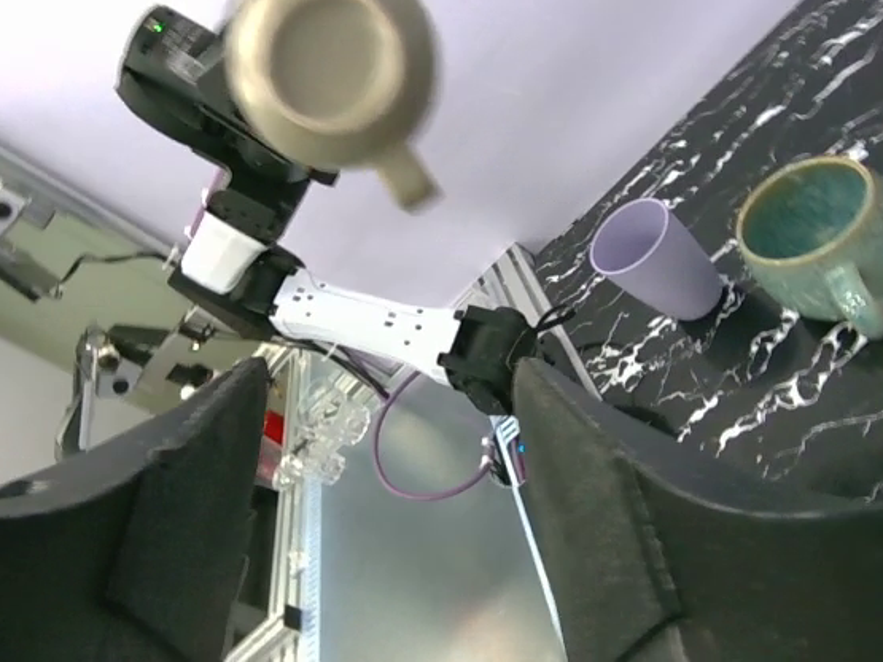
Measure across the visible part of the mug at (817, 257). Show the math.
Real span: about 11.6 cm
Edges: (817, 158), (817, 319)
Span in the image = 319 - 158 = 161 px
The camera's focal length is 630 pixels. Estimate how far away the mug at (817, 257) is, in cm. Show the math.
Depth = focal length * real span / span in the image = 630 * 11.6 / 161 = 45.4 cm
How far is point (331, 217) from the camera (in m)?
0.852
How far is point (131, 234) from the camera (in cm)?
81.4
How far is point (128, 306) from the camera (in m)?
2.497
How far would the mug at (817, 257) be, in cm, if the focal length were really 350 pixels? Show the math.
Depth = focal length * real span / span in the image = 350 * 11.6 / 161 = 25.2 cm
